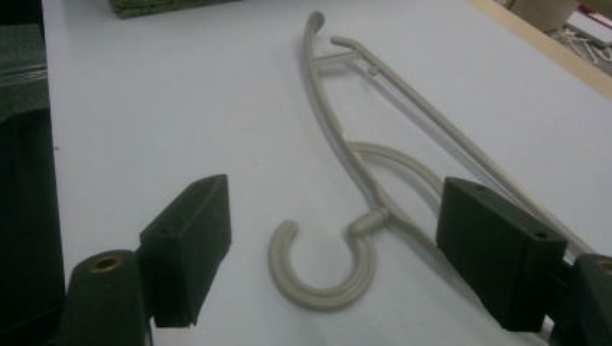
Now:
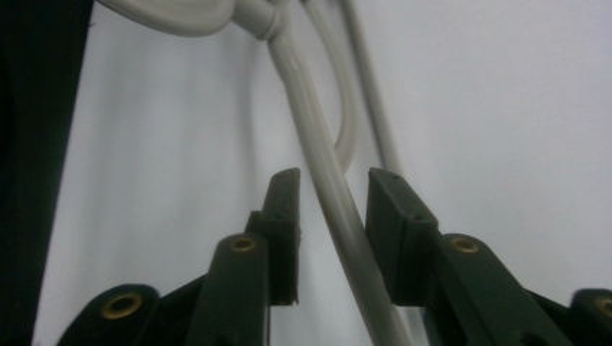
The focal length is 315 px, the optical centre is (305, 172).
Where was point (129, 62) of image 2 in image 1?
[104, 174]
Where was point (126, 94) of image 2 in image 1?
[110, 203]
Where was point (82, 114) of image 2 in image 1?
[69, 234]
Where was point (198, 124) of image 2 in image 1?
hidden
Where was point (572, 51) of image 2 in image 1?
[453, 83]
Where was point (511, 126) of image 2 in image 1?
[438, 144]
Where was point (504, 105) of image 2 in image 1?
[427, 131]
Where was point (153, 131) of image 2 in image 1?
hidden
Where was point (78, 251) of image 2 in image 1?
out of view
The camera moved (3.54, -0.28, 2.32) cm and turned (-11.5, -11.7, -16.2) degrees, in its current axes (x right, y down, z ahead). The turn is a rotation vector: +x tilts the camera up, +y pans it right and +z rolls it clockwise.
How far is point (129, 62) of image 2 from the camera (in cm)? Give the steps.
In image 1: (104, 174)
Lens distortion: small
Without the rotation = (104, 174) rotated by (11.5, 11.7, 16.2) degrees = (195, 69)
Parallax in x = 195 - 129 = 66 px
Pixels from centre = 195 - 305 = -110 px
Depth = (focal length · move right - pixels from centre · move ahead) / parallax = (315 · 3.54 - (-110) · 2.32) / 66 = (1115.1 - (-255.2)) / 66 = 1370.3 / 66 = 20.8 cm
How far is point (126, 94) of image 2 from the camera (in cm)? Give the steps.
In image 1: (110, 203)
Lens distortion: small
Without the rotation = (110, 203) rotated by (11.5, 11.7, 16.2) degrees = (195, 98)
Parallax in x = 195 - 126 = 69 px
Pixels from centre = 195 - 305 = -110 px
Depth = (focal length · move right - pixels from centre · move ahead) / parallax = (315 · 3.54 - (-110) · 2.32) / 69 = (1115.1 - (-255.2)) / 69 = 1370.3 / 69 = 19.9 cm
